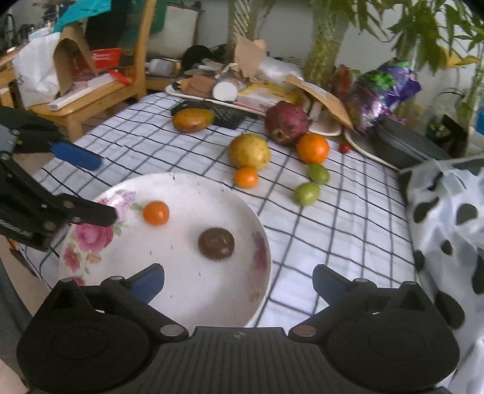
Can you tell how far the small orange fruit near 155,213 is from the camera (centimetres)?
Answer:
around 22.4 cm
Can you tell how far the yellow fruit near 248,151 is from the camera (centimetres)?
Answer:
around 28.8 cm
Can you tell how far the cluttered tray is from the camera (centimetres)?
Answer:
around 45.5 cm
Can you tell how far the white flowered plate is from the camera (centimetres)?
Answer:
around 19.4 cm
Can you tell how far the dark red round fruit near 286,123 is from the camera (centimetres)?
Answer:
around 33.5 cm
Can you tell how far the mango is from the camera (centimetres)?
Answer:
around 35.9 cm
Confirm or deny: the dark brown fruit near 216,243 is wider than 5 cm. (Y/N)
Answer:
N
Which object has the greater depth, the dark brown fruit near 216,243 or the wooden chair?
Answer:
the wooden chair
